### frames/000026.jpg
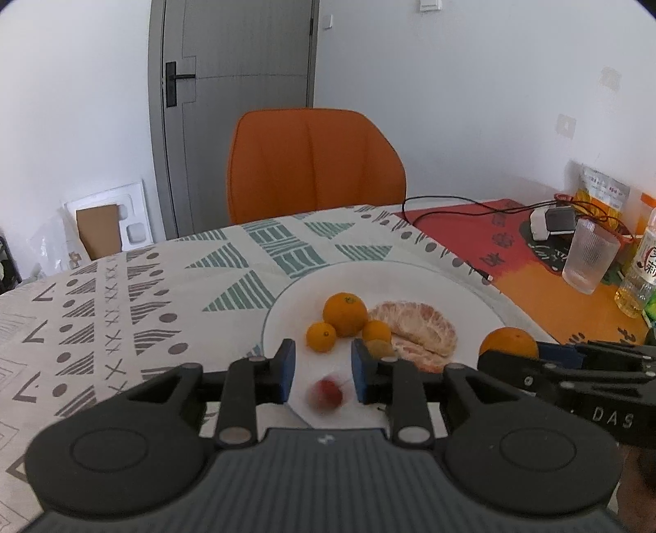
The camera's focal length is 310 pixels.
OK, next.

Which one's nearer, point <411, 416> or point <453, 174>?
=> Point <411, 416>.
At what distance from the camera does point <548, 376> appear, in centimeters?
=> 11cm.
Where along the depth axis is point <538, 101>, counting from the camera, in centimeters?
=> 56cm.
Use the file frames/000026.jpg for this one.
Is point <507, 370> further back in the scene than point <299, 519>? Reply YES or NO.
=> YES.
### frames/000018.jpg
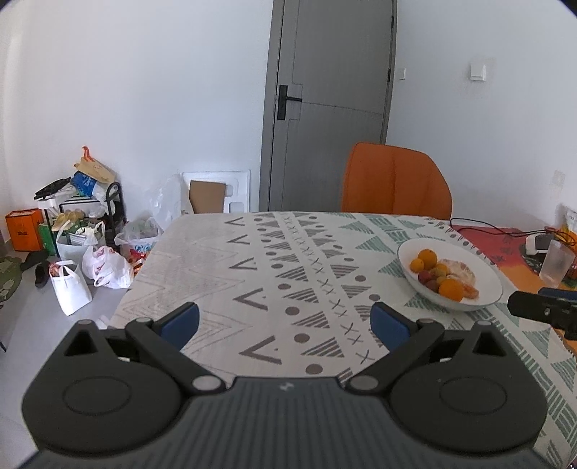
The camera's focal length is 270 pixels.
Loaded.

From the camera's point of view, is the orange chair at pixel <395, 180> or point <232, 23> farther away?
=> Point <232, 23>.
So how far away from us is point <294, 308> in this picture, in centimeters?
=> 34cm.
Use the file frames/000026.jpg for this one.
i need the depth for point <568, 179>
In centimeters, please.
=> 56cm.
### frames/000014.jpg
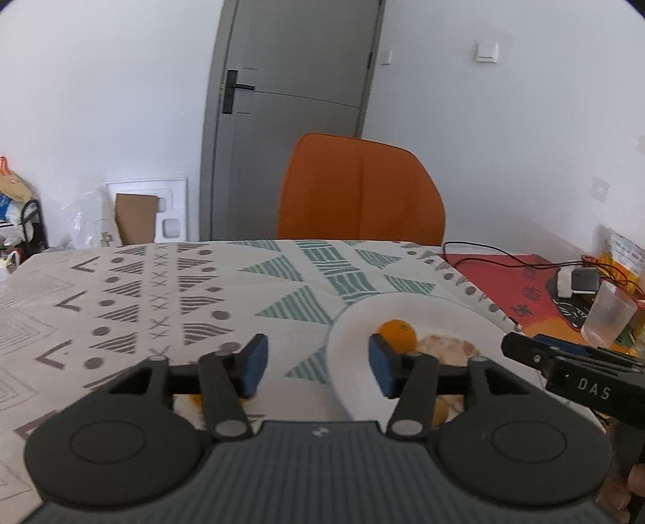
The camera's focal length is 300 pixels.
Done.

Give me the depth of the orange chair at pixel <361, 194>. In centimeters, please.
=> 76cm.
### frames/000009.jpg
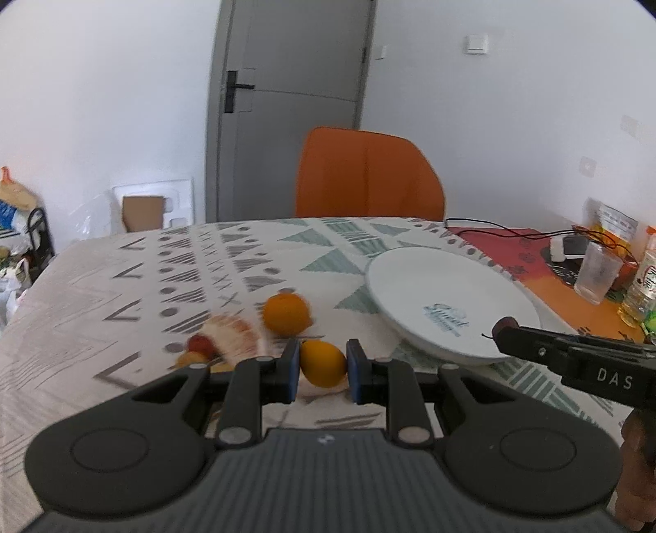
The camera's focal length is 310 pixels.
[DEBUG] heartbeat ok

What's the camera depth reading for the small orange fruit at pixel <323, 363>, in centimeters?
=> 13cm.
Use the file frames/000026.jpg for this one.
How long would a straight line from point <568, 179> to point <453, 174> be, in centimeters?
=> 40cm.
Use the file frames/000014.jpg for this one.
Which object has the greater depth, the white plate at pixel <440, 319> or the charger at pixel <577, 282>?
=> The charger.
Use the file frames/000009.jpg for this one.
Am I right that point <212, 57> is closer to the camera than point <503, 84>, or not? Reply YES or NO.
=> NO.
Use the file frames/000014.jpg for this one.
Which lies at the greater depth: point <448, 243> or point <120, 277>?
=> Point <448, 243>.
